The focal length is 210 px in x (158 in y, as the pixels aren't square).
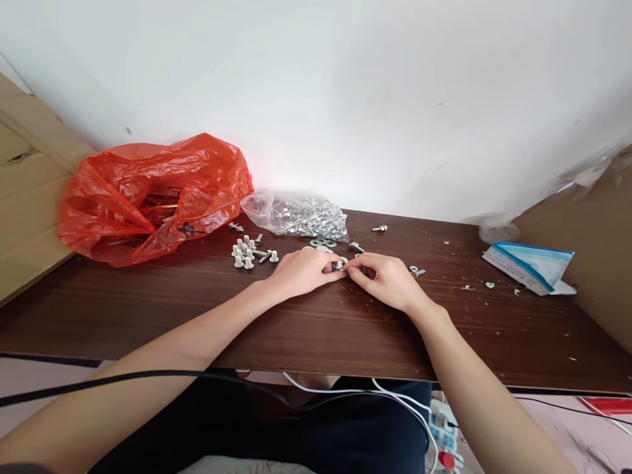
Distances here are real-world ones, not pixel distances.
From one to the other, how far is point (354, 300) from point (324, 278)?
0.06 m

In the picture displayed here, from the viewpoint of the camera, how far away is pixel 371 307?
29.0 centimetres

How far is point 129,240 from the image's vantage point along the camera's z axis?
321mm

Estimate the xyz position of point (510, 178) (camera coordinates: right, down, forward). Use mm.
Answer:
(386, -154, 431)

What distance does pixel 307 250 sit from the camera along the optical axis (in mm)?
284

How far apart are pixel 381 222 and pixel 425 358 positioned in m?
0.33

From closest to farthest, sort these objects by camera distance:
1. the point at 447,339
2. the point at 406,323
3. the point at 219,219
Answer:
the point at 447,339 < the point at 406,323 < the point at 219,219

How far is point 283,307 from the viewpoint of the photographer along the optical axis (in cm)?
27.3

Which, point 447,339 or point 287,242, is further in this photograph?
point 287,242

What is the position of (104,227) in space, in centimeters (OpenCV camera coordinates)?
(-28.3, -1.6, 28.3)

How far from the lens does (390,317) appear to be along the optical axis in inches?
11.10

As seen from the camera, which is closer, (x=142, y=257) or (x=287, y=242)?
(x=142, y=257)

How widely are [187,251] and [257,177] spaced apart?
0.794ft

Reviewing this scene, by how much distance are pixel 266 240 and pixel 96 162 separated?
0.27 meters

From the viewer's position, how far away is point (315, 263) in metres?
0.27

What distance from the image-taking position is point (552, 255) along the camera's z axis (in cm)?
35.8

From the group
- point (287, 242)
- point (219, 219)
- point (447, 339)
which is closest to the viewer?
point (447, 339)

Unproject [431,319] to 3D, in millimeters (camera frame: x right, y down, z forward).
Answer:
(130, 123, 238)

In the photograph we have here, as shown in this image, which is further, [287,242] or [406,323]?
[287,242]

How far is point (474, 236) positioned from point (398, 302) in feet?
1.24

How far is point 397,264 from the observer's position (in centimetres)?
26.8

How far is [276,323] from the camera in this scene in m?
0.26

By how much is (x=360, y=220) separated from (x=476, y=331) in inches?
12.05
